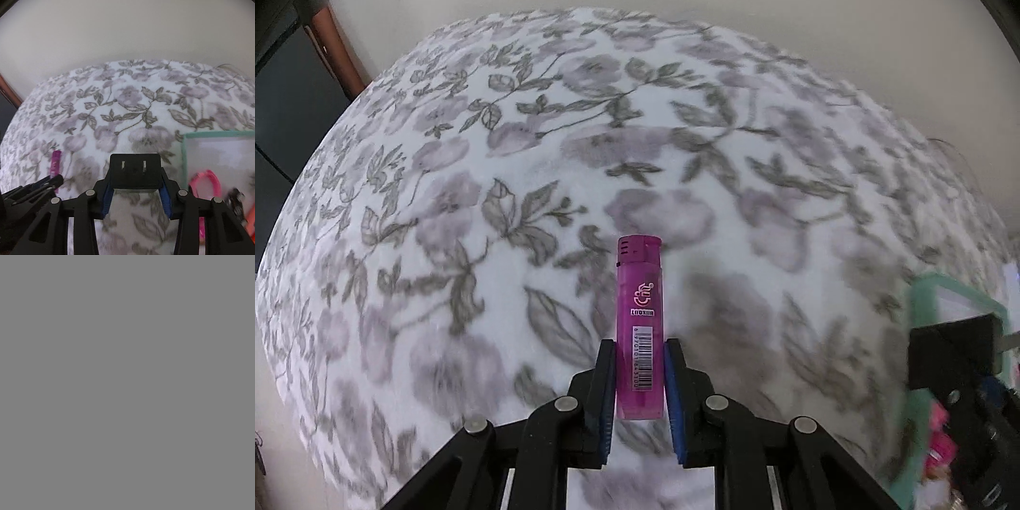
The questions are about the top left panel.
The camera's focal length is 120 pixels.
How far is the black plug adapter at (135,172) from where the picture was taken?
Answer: 8 cm
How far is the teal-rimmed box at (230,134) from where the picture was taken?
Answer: 15 cm
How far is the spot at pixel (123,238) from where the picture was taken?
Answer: 13 cm
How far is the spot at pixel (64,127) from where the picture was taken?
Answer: 28 cm
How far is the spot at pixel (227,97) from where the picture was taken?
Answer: 22 cm
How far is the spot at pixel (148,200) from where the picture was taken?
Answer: 15 cm
